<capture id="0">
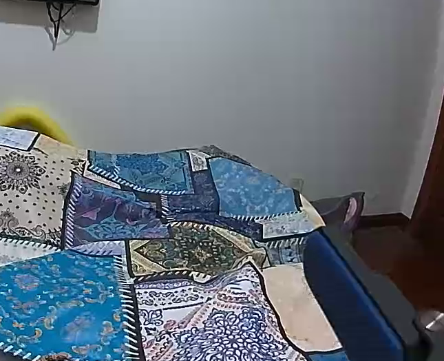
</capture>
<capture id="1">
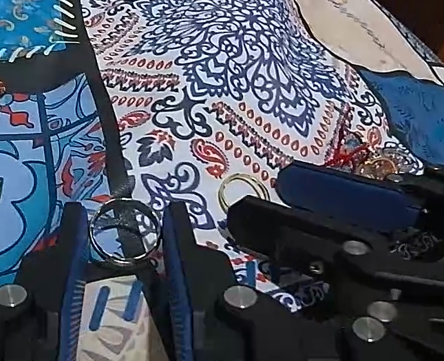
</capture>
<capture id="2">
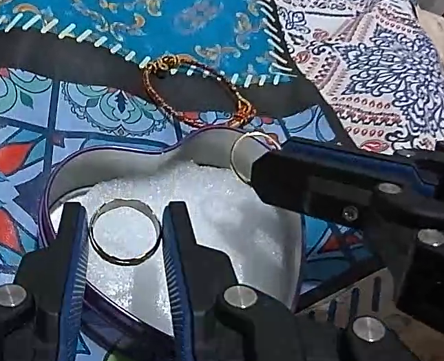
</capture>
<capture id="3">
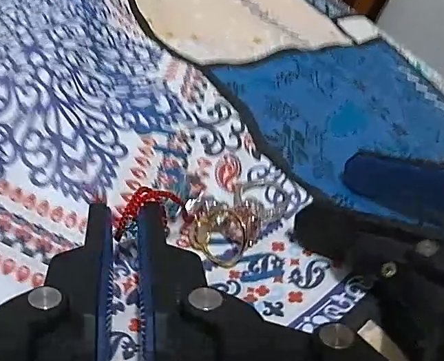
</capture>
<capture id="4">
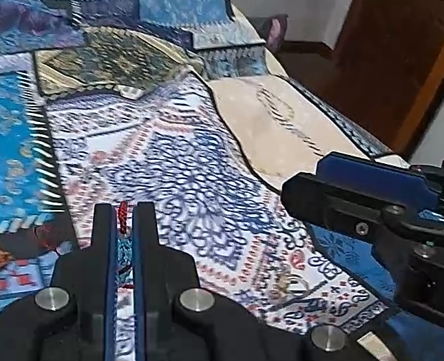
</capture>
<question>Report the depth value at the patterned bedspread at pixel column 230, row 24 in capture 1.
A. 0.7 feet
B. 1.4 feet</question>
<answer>A</answer>
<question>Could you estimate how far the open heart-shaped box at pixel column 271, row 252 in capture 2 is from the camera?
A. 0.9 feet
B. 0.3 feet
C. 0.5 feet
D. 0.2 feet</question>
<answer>C</answer>
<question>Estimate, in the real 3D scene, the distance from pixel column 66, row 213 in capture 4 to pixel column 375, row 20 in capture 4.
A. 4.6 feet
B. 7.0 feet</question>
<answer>B</answer>
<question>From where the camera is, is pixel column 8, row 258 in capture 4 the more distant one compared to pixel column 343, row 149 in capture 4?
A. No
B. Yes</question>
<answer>A</answer>
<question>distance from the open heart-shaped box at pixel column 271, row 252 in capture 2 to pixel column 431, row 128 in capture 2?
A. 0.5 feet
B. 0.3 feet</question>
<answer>A</answer>
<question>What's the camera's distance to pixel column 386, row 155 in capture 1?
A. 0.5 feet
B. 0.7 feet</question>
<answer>B</answer>
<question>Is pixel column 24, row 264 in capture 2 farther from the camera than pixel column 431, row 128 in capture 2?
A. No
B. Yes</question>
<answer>A</answer>
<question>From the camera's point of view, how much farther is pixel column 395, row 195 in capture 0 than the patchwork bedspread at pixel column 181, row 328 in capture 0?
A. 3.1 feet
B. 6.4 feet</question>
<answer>B</answer>
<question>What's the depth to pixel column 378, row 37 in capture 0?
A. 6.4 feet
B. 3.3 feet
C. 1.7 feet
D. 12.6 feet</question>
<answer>A</answer>
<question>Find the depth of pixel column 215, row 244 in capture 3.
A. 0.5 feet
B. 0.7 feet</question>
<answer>A</answer>
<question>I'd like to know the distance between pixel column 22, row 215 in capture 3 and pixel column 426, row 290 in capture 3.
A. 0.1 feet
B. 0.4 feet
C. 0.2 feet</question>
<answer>B</answer>
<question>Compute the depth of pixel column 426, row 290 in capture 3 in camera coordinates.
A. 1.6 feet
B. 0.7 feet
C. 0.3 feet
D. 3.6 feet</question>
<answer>C</answer>
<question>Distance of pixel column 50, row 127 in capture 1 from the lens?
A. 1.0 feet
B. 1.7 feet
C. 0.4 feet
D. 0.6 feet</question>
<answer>D</answer>
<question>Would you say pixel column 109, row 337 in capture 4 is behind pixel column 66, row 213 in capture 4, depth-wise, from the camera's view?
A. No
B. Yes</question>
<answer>A</answer>
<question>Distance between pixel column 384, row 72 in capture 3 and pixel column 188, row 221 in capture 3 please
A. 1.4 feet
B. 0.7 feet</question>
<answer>B</answer>
